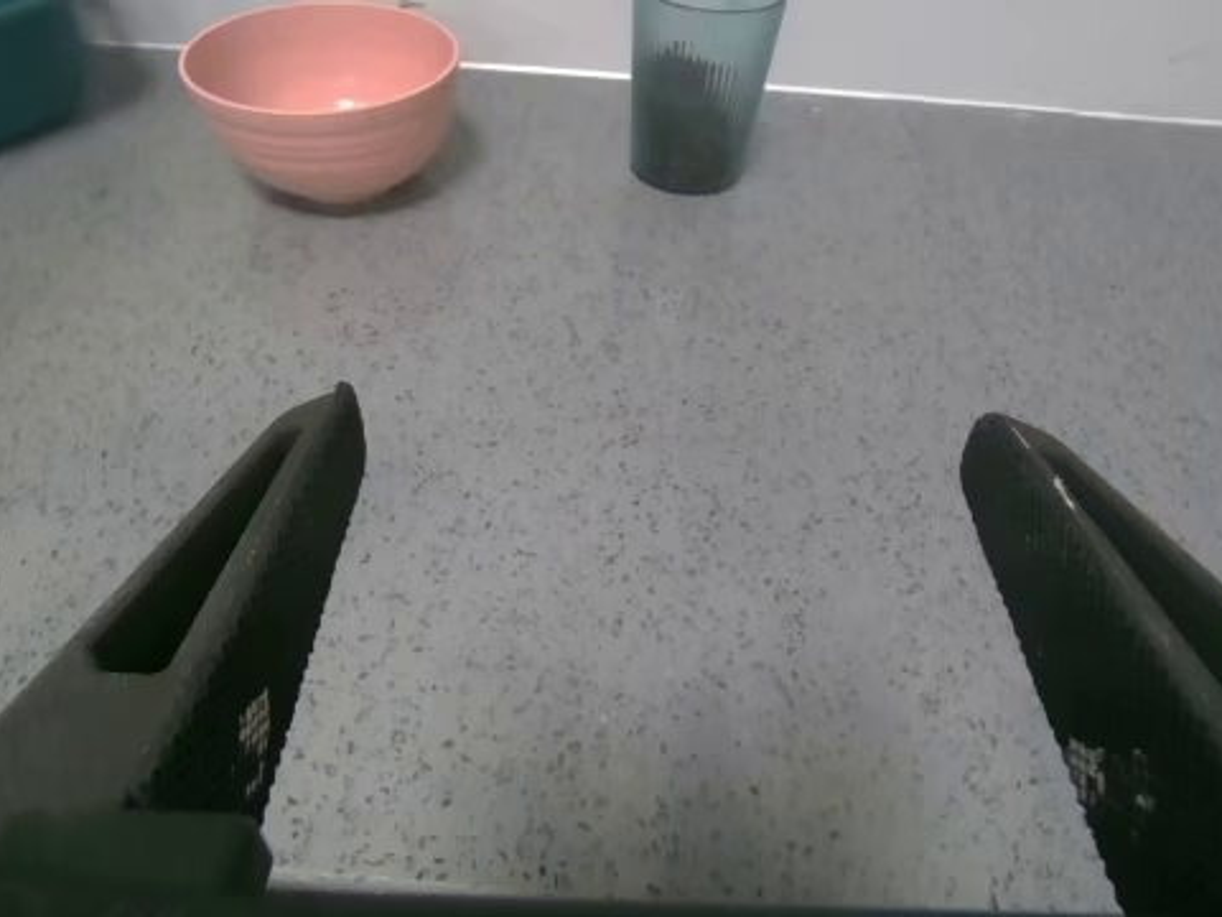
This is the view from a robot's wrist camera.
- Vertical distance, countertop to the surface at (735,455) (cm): 0.0
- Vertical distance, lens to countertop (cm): 26.0
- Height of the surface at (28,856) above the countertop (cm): 19.6
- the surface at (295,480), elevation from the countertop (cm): 18.4
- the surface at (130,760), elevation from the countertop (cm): 19.4
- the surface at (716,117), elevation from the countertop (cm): 5.1
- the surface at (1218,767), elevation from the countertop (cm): 19.3
